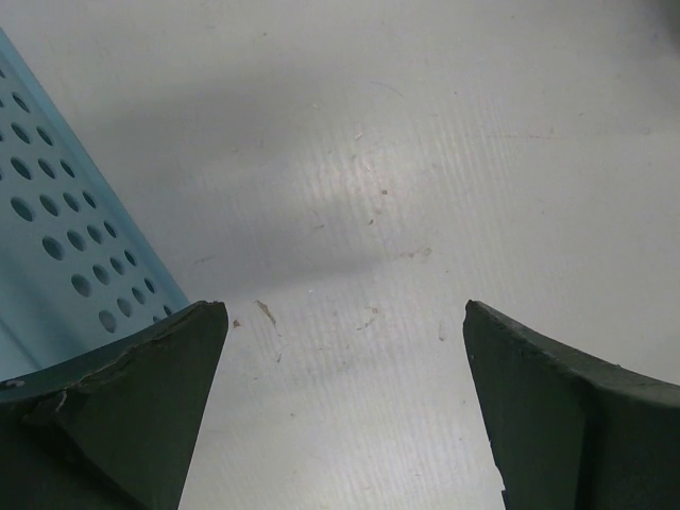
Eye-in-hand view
**Guess how far pixel [225, 159] is from the lens. Give it in cm.**
I'd estimate 20 cm.

**the depth at pixel [207, 289]? Give it in cm.**
It's 21 cm away.

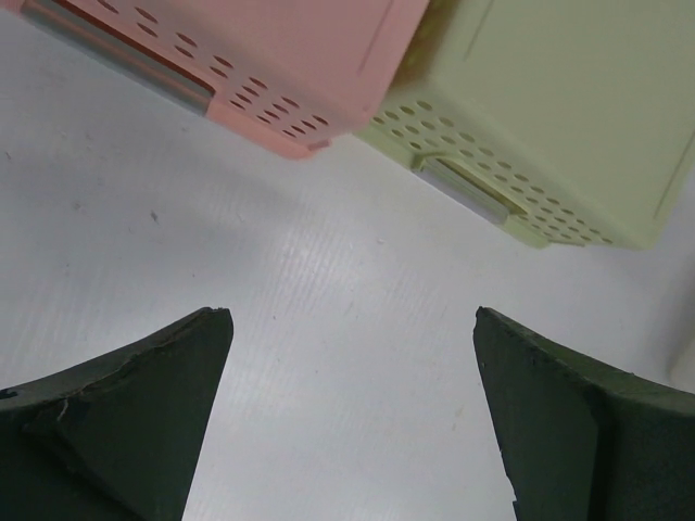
**Guess how far pixel [525, 56] is from the lens. Give it in cm.**
I'd estimate 20 cm.

**the depth at pixel [279, 26]? Give it in cm.**
It's 15 cm away.

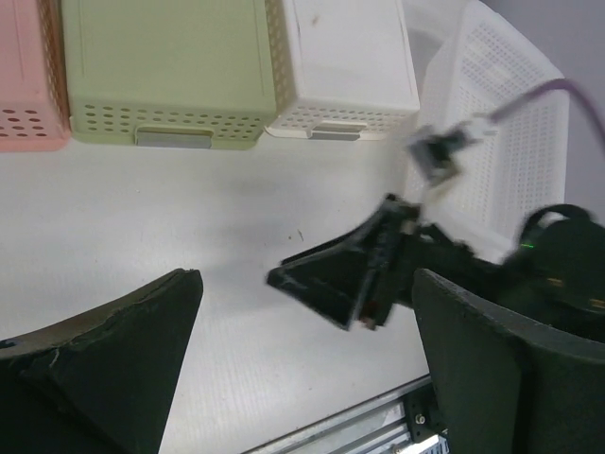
**Guess how far pixel [233, 379] is from the lens. Give it in cm.**
I'd estimate 42 cm.

**the depth at pixel [29, 400]? Give it in cm.**
It's 6 cm away.

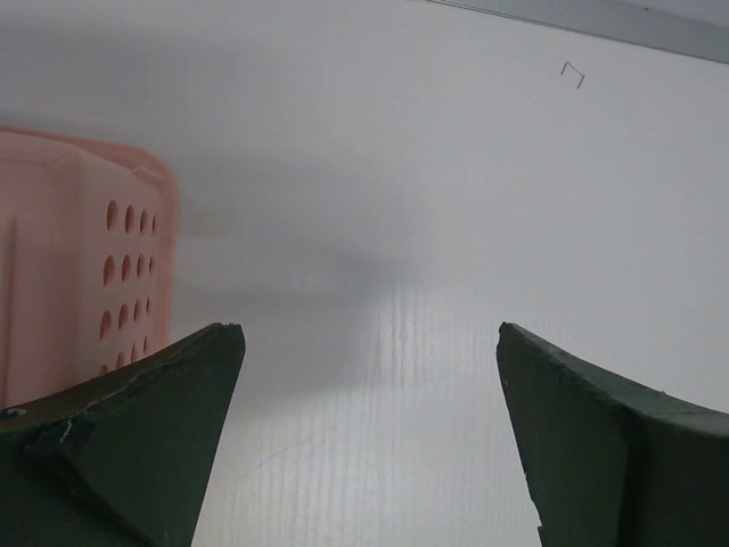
**Guess how far pixel [47, 177] is from the lens. Give it in cm.**
I'd estimate 9 cm.

**the depth at pixel [570, 62]? Give it in cm.**
It's 22 cm away.

